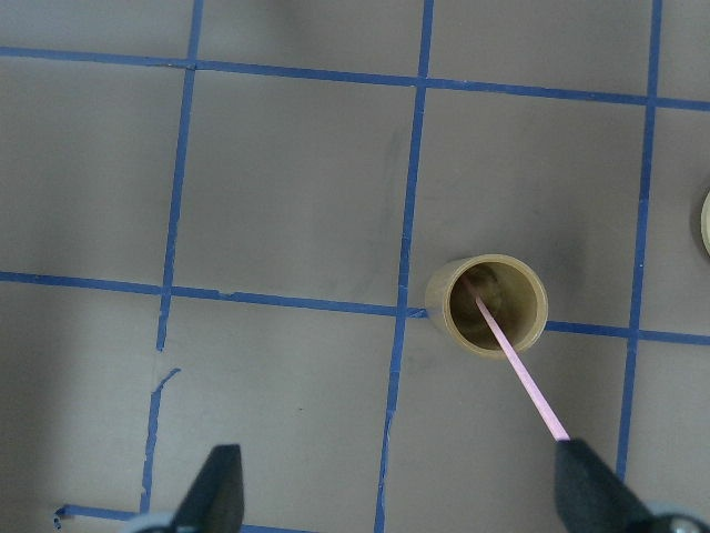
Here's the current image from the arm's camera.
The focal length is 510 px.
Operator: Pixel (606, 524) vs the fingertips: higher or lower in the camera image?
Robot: lower
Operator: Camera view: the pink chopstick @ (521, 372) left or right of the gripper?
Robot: right
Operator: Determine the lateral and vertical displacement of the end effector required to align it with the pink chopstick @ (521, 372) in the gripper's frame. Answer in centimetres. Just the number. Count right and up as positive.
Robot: (10.8, -3.9)
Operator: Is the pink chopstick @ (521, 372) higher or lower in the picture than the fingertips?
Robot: higher
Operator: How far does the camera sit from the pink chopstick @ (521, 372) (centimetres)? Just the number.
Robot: 37.6
